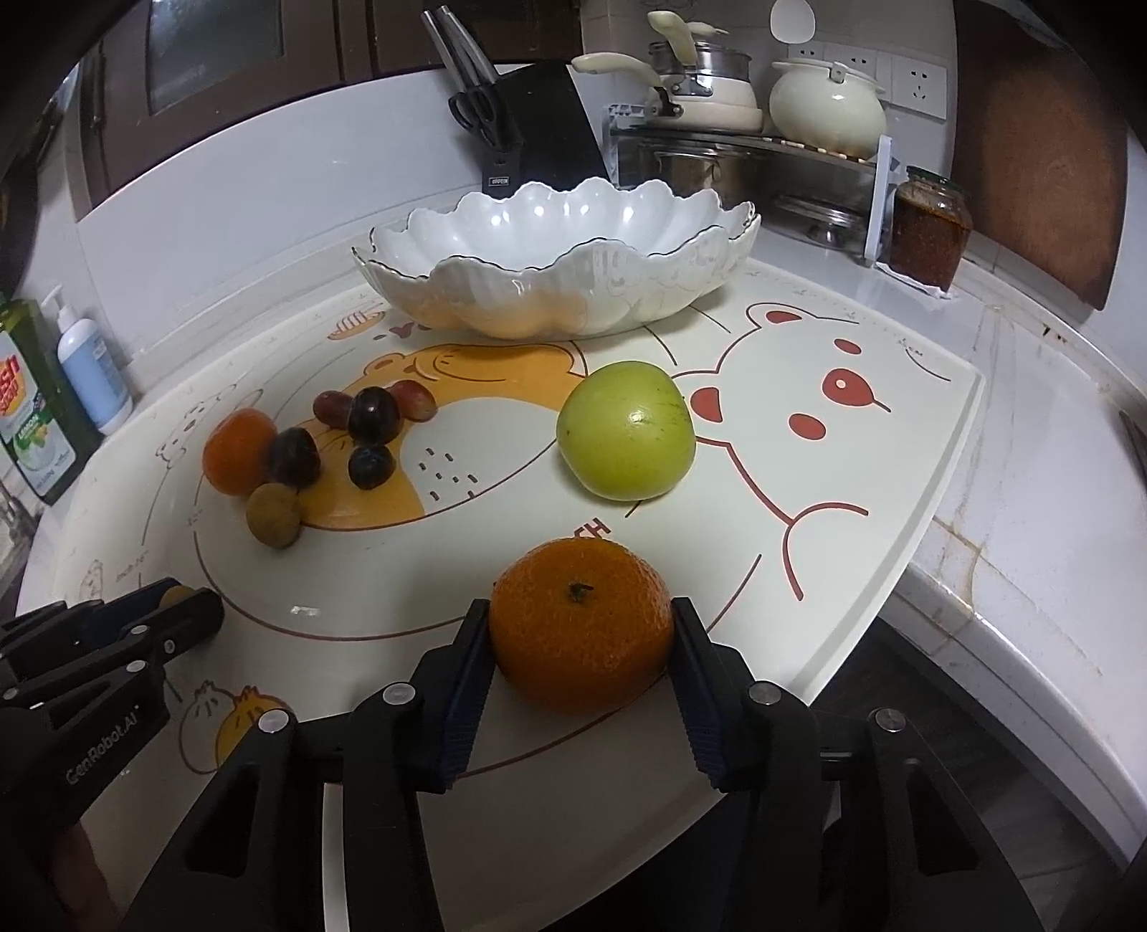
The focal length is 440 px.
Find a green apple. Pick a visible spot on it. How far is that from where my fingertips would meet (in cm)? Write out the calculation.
Where the fingertips would meet: at (583, 615), depth ≈ 12.9 cm
Green apple: at (627, 438), depth ≈ 13.7 cm
Forward = object depth - fingertip depth = 13.7 - 12.9 = 0.8 cm
Right of the fingertips ≈ 1.4 cm
Down from the fingertips ≈ -5.4 cm
Distance = sqrt(forward^2 + right^2 + down^2) = sqrt(0.8^2 + 1.4^2 + (-5.4)^2) = 5.6 cm
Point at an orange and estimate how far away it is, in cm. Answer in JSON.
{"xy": [579, 616], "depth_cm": 9.3}
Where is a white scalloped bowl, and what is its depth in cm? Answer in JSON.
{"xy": [520, 254], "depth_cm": 35.9}
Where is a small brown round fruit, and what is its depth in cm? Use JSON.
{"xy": [272, 506], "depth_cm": 14.8}
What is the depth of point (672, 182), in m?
0.480
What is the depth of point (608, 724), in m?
0.110
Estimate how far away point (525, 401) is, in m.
0.213
